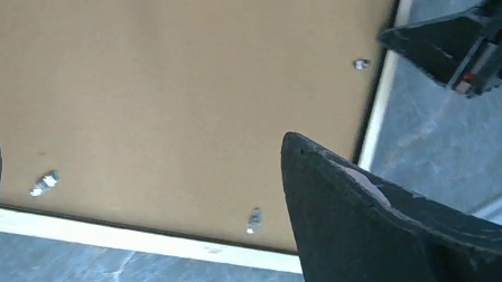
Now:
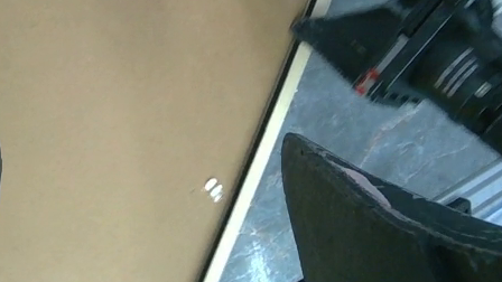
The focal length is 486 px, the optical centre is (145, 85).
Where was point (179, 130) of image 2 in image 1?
[207, 125]
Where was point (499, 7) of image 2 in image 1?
moved
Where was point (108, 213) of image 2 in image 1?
[136, 202]
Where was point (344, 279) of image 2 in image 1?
on the gripper
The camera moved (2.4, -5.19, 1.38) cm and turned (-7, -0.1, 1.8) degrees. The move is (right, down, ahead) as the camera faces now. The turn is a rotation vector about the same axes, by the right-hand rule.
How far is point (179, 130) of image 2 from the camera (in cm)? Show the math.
Same point in image 1: (207, 125)
Lens distortion: small
Corrected for the turn = (207, 125) rotated by (7, 0.1, -1.8) degrees = (208, 64)
Parallax in y = 64 - 130 = -66 px
Pixels from centre = 64 - 85 = -21 px
Depth = (focal length × move down - pixels from centre × move ahead) / parallax = (486 × (-5.19) - (-21) × 1.38) / (-66) = (-2522.34 - (-28.98)) / (-66) = -2493.36 / (-66) = 37.8 cm
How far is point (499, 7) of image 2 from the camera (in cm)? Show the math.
Same point in image 1: it moved, so can't triangulate
Estimated depth ≈ 32.4 cm
